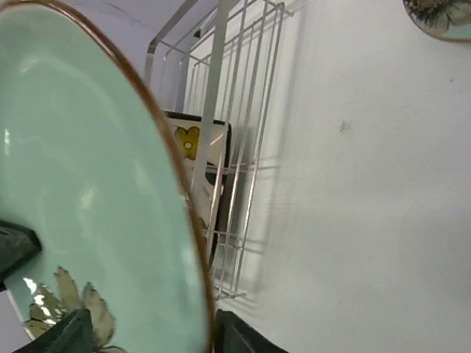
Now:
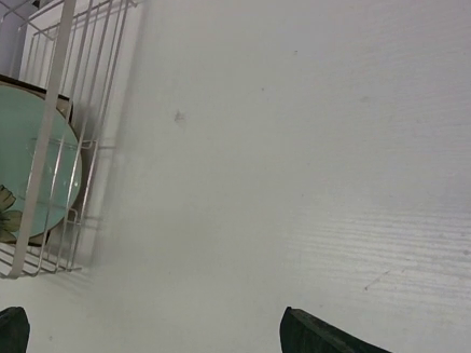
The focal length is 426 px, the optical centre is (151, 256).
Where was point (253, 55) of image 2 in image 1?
[436, 40]
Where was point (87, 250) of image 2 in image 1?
[252, 275]
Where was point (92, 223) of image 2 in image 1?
[254, 247]
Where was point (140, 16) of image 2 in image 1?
[298, 25]
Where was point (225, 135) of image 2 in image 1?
[402, 141]
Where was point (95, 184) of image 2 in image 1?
[256, 206]
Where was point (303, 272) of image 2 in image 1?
out of view
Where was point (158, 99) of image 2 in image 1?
[320, 110]
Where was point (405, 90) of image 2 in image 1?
out of view
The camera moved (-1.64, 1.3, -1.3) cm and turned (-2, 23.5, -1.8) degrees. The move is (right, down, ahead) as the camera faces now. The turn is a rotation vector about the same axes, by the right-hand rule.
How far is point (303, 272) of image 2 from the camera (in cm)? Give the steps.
Match in image 1: out of view, so can't triangulate
Depth by eye: about 33.4 cm
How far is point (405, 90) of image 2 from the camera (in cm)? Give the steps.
Match in image 1: out of view, so can't triangulate
Depth by eye: about 29.3 cm
